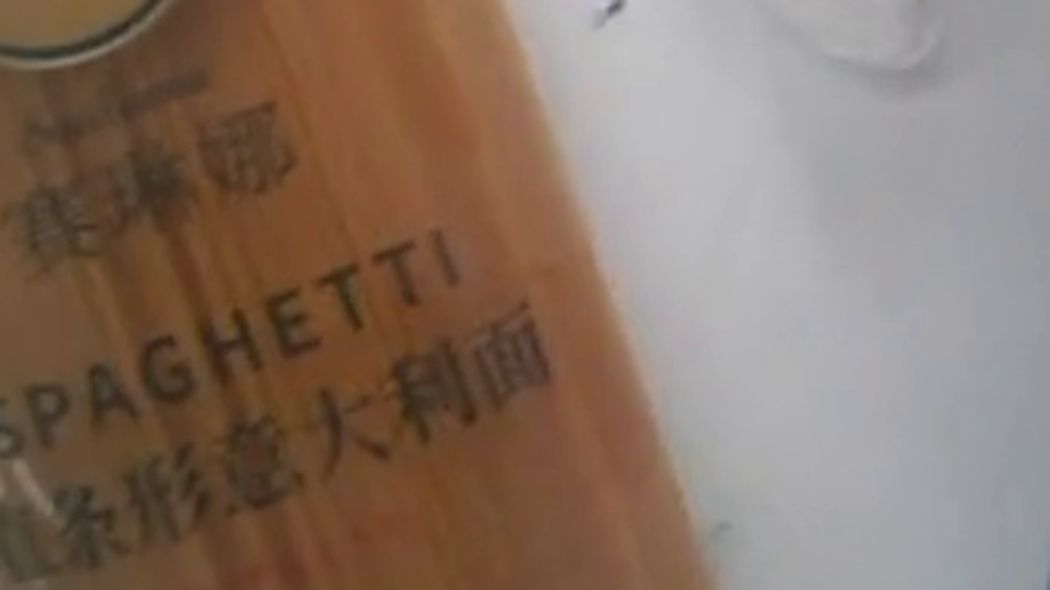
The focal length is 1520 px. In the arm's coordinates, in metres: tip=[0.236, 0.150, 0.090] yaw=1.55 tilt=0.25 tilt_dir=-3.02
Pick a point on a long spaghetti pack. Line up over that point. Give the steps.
Long spaghetti pack: pixel (279, 375)
Going straight down, the gripper lands at: (465, 342)
Offset right in the picture ≈ -0.022 m
Offset up in the picture ≈ -0.004 m
Picture right, in the arm's axes = (cos(yaw), sin(yaw)) = (cos(1.55), sin(1.55)) = (0.021, 1.000)
Picture up, in the arm's axes = (-sin(yaw), cos(yaw)) = (-1.000, 0.021)
Move = offset right × picture right + offset up × picture up = -0.022 × (0.021, 1.000) + (-0.004) × (-1.000, 0.021) = (0.004, -0.022) m
Goal = tip + move = (0.236, 0.150) + (0.004, -0.022) = (0.240, 0.128) m
Length of the move = √(0.004² + (-0.022)²) = 0.022 m
Lined up already (within 0.02 m)? 0.022 ≥ 0.02, so no
